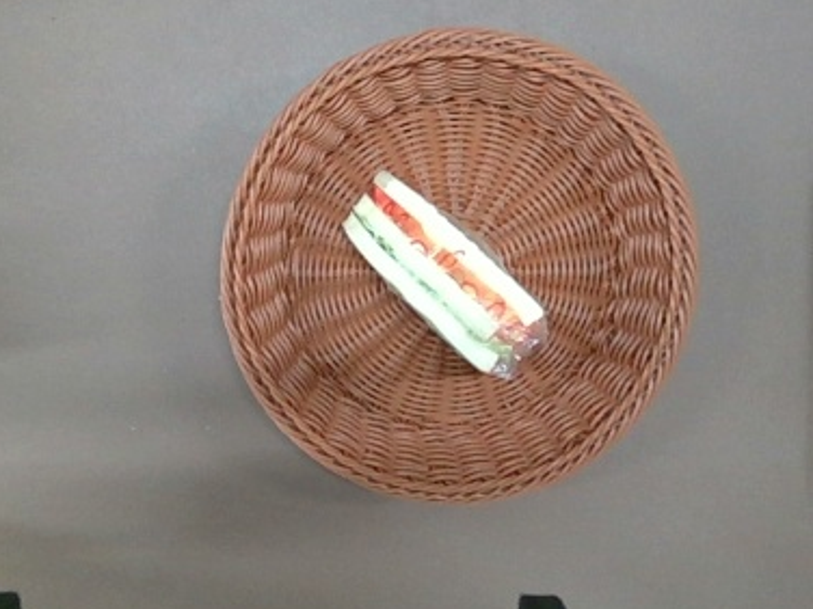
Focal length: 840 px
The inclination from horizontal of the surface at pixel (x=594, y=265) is 2 degrees.
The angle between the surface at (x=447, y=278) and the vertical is 48 degrees.
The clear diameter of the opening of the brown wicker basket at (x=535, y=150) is 27.4 cm.
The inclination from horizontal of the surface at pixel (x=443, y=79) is 62 degrees.
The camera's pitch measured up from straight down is 8 degrees.
